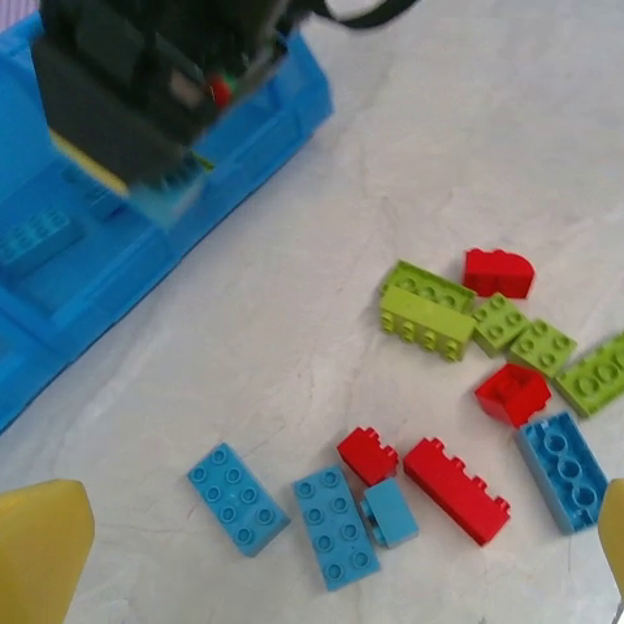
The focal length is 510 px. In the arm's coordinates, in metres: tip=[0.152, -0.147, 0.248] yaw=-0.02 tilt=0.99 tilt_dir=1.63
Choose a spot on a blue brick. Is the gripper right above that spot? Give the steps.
Blue brick: at (237, 499)
Spot straight below the gripper: (391, 579)
Error right in the image ≈ -0.090 m
Error up in the image ≈ 0.044 m
Image right, in the arm's axes = (cos(yaw), sin(yaw)) = (cos(-0.02), sin(-0.02)) = (1.000, -0.020)
Image up, in the arm's axes = (-sin(yaw), cos(yaw)) = (0.020, 1.000)
Move = error right * image right + error up * image up = -0.090 * (1.000, -0.020) + 0.044 * (0.020, 1.000) = (-0.089, 0.046) m
Goal = tip + move = (0.152, -0.147) + (-0.089, 0.046) = (0.063, -0.101) m
Distance to move = sqrt((-0.089)^2 + 0.046^2) = 0.100 m
Lined up (within 0.02 m)? 0.100 >= 0.02, so no
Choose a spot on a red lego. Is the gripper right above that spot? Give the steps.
Red lego: at (459, 494)
Spot straight below the gripper: (391, 579)
Error right in the image ≈ 0.042 m
Error up in the image ≈ 0.041 m
Image right, in the arm's axes = (cos(yaw), sin(yaw)) = (cos(-0.02), sin(-0.02)) = (1.000, -0.020)
Image up, in the arm's axes = (-sin(yaw), cos(yaw)) = (0.020, 1.000)
Move = error right * image right + error up * image up = 0.042 * (1.000, -0.020) + 0.041 * (0.020, 1.000) = (0.043, 0.040) m
Goal = tip + move = (0.152, -0.147) + (0.043, 0.040) = (0.195, -0.107) m
Distance to move = sqrt(0.043^2 + 0.040^2) = 0.059 m
Lined up (within 0.02 m)? 0.059 >= 0.02, so no
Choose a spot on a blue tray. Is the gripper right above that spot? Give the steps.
Blue tray: at (40, 311)
Spot straight below the gripper: (391, 579)
Error right in the image ≈ -0.226 m
Error up in the image ≈ 0.163 m
Image right, in the arm's axes = (cos(yaw), sin(yaw)) = (cos(-0.02), sin(-0.02)) = (1.000, -0.020)
Image up, in the arm's axes = (-sin(yaw), cos(yaw)) = (0.020, 1.000)
Move = error right * image right + error up * image up = -0.226 * (1.000, -0.020) + 0.163 * (0.020, 1.000) = (-0.223, 0.168) m
Goal = tip + move = (0.152, -0.147) + (-0.223, 0.168) = (-0.071, 0.021) m
Distance to move = sqrt((-0.223)^2 + 0.168^2) = 0.279 m
Lined up (within 0.02 m)? 0.279 >= 0.02, so no
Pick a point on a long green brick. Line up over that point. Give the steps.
Long green brick: at (601, 377)
Spot straight below the gripper: (391, 579)
Error right in the image ≈ 0.142 m
Error up in the image ≈ 0.113 m
Image right, in the arm's axes = (cos(yaw), sin(yaw)) = (cos(-0.02), sin(-0.02)) = (1.000, -0.020)
Image up, in the arm's axes = (-sin(yaw), cos(yaw)) = (0.020, 1.000)
Move = error right * image right + error up * image up = 0.142 * (1.000, -0.020) + 0.113 * (0.020, 1.000) = (0.144, 0.110) m
Goal = tip + move = (0.152, -0.147) + (0.144, 0.110) = (0.296, -0.037) m
Distance to move = sqrt(0.144^2 + 0.110^2) = 0.181 m
Lined up before moving (within 0.02 m)? 0.181 >= 0.02, so no
